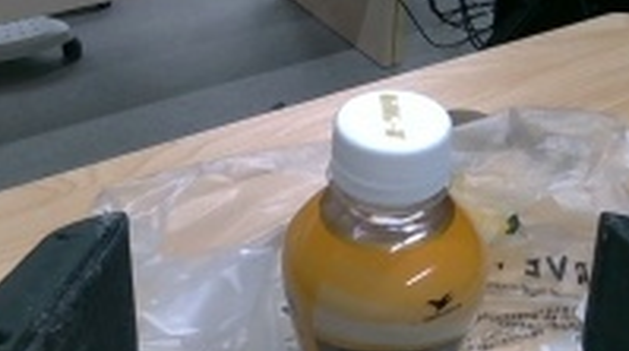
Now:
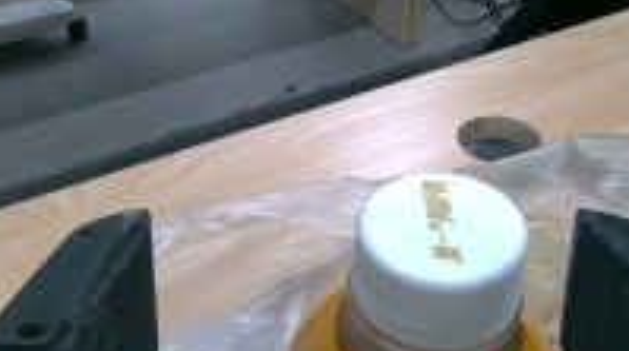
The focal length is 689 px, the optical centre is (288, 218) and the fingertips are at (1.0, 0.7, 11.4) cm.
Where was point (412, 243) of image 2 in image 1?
[372, 129]
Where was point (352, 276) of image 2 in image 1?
[331, 162]
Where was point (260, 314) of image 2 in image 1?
[259, 247]
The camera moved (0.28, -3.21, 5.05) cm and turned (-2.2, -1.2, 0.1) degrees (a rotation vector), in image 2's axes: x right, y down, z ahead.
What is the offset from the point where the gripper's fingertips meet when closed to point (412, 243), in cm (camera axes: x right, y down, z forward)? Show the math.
In image 1: (372, 129)
Lens distortion: small
With the camera's turn undone = (372, 129) rotated by (2.2, 1.2, -0.1) degrees = (387, 102)
Disparity in y = 102 - 243 = -141 px
Pixels from centre = 102 - 218 = -116 px
Depth = (focal length × move down - pixels from centre × move ahead) / disparity = (689 × (-3.21) - (-116) × 5.05) / (-141) = (-2211.69 - (-585.8)) / (-141) = -1625.89 / (-141) = 11.5 cm
Right of the camera = (x - centre x) × depth / focal length = (412 - 288) × 11.5 / 689 = 2.1 cm
Down from the camera = (y - centre y) × depth / focal length = (243 - 218) × 11.5 / 689 = 0.4 cm
From the fingertips = (right, down, depth) - fingertips = (2.1, 0.4, 11.5) - (1.0, 0.7, 11.4) = (1.1, -0.3, 0.1) cm
Between the fingers? yes
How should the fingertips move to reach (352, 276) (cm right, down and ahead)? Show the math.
In image 1: (331, 162)
Lens distortion: small
With the camera's turn undone = (331, 162) rotated by (2.2, 1.2, -0.1) degrees = (346, 135)
Disparity in y = 135 - 276 = -141 px
Pixels from centre = 135 - 218 = -83 px
Depth = (focal length × move down - pixels from centre × move ahead) / disparity = (689 × (-3.21) - (-83) × 5.05) / (-141) = (-2211.69 - (-419.15)) / (-141) = -1792.54 / (-141) = 12.7 cm
Right of the camera = (x - centre x) × depth / focal length = (352 - 288) × 12.7 / 689 = 1.2 cm
Down from the camera = (y - centre y) × depth / focal length = (276 - 218) × 12.7 / 689 = 1.1 cm
From the fingertips = (right, down, depth) - fingertips = (1.2, 1.1, 12.7) - (1.0, 0.7, 11.4) = (0.2, 0.4, 1.3) cm
Between the fingers? maybe
